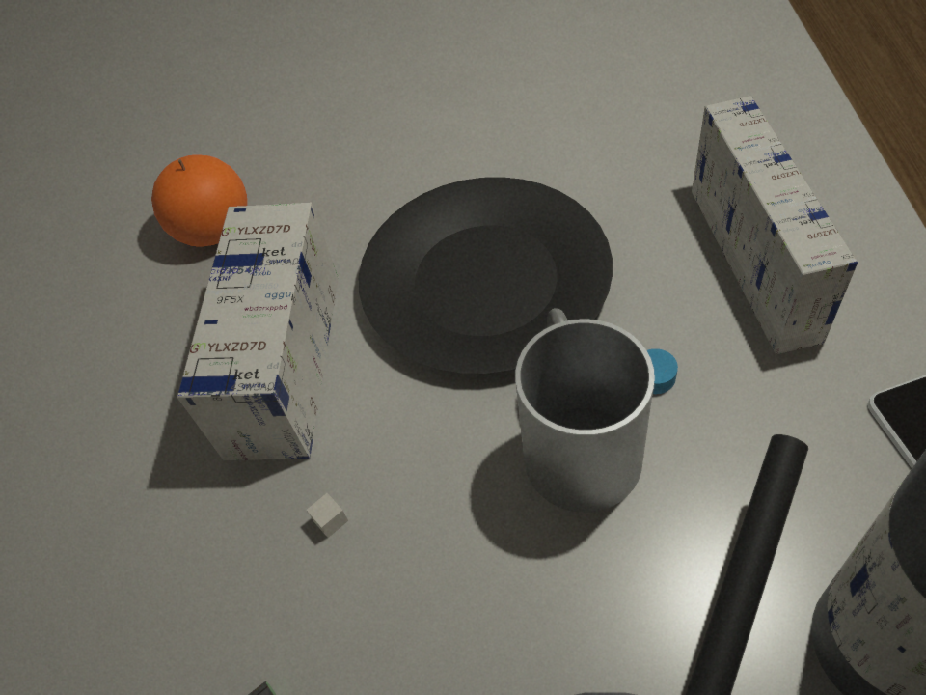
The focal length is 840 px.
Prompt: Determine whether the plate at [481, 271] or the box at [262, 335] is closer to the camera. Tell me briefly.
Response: The closer one is the box.

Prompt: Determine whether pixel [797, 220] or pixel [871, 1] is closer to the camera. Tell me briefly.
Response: The closer one is pixel [797, 220].

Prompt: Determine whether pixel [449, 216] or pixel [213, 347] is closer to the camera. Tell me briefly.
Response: The closer one is pixel [213, 347].

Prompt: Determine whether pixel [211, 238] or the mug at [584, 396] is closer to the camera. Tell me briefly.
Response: The closer one is the mug at [584, 396].

